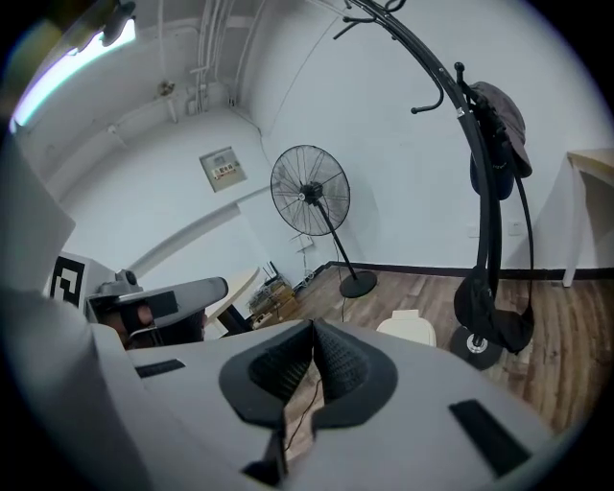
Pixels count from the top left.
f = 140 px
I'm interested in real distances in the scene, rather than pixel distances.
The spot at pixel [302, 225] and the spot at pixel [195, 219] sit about five feet from each other.
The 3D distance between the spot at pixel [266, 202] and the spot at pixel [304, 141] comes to three feet.
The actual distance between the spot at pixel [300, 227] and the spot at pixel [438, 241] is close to four feet.
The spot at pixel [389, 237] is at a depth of four feet.
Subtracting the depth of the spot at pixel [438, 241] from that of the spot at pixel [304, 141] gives two feet.
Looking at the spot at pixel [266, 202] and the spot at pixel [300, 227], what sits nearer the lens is the spot at pixel [300, 227].
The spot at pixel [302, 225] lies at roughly five feet from the camera.
